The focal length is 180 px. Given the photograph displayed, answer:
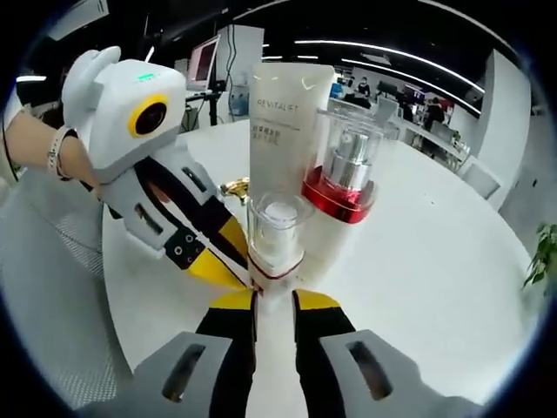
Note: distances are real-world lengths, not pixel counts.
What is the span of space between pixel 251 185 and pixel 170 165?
66mm

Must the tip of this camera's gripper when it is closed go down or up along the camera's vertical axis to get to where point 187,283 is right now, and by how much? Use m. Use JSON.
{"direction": "down", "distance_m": 0.023}

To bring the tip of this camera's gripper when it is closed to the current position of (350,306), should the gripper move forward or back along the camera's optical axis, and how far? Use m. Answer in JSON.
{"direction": "forward", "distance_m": 0.035}

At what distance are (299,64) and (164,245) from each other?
135 mm

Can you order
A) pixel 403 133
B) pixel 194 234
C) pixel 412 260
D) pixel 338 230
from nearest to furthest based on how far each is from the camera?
pixel 338 230, pixel 194 234, pixel 412 260, pixel 403 133

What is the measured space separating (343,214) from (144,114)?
115 millimetres

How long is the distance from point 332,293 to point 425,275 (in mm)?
152

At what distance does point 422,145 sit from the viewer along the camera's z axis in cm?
225.4

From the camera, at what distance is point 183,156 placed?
0.13 m

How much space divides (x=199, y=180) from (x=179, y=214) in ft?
0.45

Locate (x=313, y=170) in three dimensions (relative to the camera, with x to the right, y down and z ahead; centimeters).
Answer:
(2.1, -2.2, 10.0)

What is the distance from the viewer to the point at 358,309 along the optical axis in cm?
15.9

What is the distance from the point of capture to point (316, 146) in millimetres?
95

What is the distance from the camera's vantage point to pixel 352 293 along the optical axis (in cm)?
17.5

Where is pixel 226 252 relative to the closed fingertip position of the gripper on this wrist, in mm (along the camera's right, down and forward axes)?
(-52, -20, 18)

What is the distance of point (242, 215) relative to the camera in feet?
0.83

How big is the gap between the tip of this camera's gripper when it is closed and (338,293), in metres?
0.08

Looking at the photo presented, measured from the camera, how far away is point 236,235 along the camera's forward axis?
145mm

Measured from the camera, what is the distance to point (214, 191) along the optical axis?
0.471 ft

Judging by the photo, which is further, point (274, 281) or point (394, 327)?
point (394, 327)

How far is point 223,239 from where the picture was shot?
0.460 feet

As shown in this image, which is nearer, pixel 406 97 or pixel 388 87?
pixel 406 97

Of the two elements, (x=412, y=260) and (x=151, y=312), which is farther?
(x=412, y=260)

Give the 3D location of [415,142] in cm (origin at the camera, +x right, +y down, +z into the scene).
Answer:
(242.6, -117.0, 236.7)

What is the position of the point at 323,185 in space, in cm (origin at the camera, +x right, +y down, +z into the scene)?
(2.4, -1.3, 9.1)

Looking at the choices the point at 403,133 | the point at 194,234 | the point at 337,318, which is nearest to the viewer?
the point at 337,318

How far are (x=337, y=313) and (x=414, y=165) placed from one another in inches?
26.60
